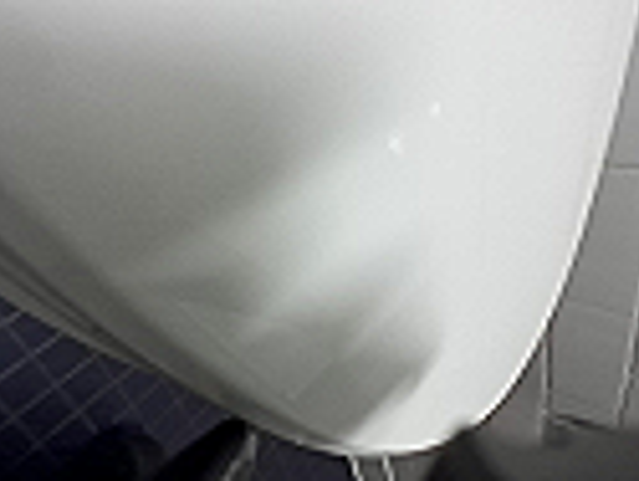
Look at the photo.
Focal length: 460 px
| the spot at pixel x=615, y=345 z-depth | 47.4 centimeters |
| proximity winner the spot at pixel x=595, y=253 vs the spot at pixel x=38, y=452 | The spot at pixel x=595, y=253 |
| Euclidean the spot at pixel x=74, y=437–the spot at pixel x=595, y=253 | 62.7 centimeters |
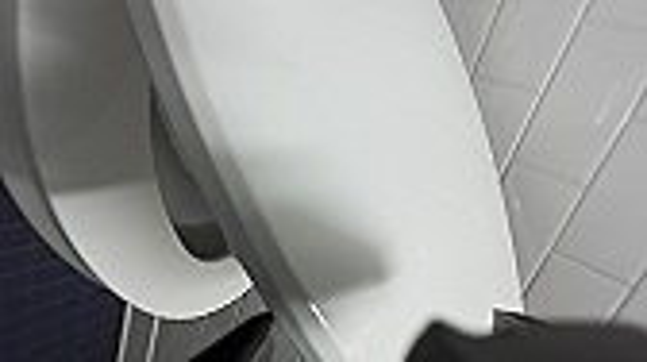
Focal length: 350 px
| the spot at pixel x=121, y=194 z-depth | 25.2 centimeters |
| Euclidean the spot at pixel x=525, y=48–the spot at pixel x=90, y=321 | 100.6 centimeters |
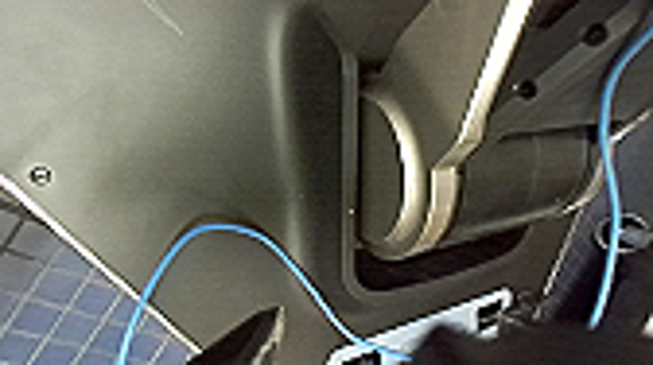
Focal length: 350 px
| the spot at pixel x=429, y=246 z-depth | 21.7 centimeters |
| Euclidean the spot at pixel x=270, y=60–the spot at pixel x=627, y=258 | 117.8 centimeters |
